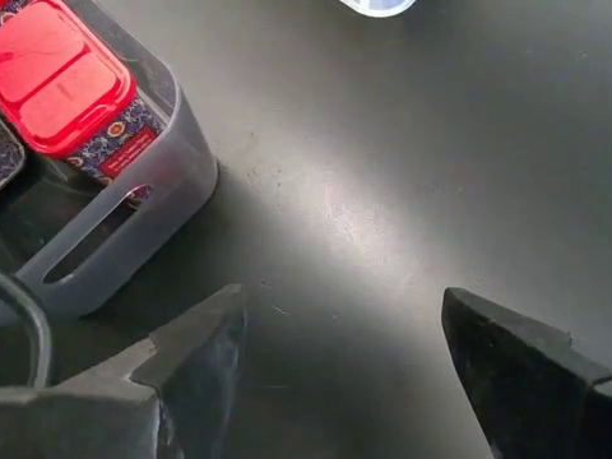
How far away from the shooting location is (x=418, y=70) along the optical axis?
254 mm

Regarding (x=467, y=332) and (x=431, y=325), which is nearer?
(x=467, y=332)

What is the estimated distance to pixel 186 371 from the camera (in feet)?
0.22

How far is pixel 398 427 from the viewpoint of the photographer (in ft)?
0.67

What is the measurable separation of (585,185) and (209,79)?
0.758 feet

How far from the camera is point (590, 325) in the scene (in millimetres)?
207

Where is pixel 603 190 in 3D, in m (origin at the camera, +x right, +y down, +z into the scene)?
(0.162, -0.021, 0.224)

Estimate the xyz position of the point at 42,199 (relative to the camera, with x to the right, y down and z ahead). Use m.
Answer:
(-0.163, -0.019, 0.256)

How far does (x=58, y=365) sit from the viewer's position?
0.756ft

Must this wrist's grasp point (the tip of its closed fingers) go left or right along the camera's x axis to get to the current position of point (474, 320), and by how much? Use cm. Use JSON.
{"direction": "right", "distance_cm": 2.5}

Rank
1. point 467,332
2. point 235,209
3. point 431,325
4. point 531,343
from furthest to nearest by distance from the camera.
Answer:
point 235,209, point 431,325, point 467,332, point 531,343

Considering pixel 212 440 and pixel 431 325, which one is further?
pixel 431 325

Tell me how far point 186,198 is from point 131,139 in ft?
0.14

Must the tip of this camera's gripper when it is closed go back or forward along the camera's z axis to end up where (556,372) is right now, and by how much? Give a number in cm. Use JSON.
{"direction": "back", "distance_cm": 4.4}

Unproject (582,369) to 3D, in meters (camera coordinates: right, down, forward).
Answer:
(0.043, 0.022, 0.063)

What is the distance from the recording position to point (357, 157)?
9.59 inches

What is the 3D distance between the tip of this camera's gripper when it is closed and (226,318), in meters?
0.04

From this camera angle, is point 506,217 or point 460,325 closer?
point 460,325

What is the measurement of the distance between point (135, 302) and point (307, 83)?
167 mm

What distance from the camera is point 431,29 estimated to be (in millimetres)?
260

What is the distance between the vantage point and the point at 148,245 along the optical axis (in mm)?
225

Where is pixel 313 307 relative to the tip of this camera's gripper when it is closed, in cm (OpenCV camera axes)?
(-0.7, 2.3, 11.6)

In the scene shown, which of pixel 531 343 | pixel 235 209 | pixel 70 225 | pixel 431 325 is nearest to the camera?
pixel 531 343

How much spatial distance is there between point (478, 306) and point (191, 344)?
6.1 centimetres

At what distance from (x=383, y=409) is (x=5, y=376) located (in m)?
0.21

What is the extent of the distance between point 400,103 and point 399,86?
0.48 inches

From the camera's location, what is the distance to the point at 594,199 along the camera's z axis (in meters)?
0.22
